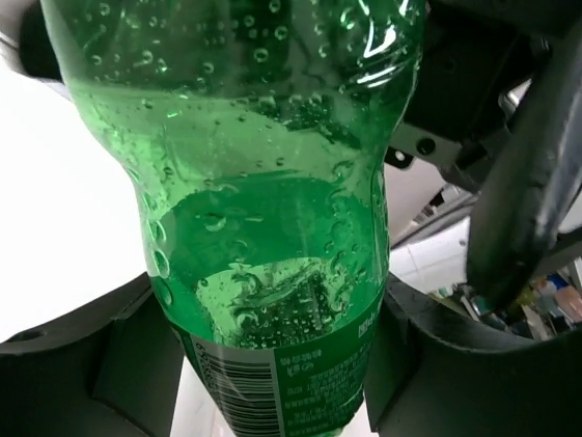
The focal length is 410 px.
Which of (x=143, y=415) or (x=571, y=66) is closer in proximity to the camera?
(x=571, y=66)

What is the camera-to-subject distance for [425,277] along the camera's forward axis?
43.9 centimetres

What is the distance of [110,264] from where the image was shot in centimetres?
45.7

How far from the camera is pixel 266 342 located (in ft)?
0.262

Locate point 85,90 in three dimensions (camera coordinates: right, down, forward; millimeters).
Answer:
(-33, -20, 64)

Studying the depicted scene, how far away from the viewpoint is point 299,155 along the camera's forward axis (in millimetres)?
64

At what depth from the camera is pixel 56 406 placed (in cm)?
6.1

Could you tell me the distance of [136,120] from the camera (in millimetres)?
63

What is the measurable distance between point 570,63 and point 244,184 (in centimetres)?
6.4

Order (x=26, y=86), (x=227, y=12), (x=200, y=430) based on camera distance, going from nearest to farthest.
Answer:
(x=227, y=12) → (x=200, y=430) → (x=26, y=86)

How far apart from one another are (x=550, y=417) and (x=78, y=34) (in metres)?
0.077

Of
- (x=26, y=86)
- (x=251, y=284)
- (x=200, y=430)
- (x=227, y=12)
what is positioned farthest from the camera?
(x=26, y=86)

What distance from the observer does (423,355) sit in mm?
62

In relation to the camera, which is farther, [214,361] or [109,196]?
[109,196]

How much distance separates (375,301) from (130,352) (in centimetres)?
5.4

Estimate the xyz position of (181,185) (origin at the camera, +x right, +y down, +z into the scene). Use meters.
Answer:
(-0.018, -0.006, 0.068)

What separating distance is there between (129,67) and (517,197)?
0.207 feet

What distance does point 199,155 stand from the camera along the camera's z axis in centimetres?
6.4

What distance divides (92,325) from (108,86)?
47 mm

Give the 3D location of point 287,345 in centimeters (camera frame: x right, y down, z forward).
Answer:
(-0.1, 2.5, 7.9)

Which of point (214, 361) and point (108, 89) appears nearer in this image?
point (108, 89)

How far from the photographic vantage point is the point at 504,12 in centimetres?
11.3
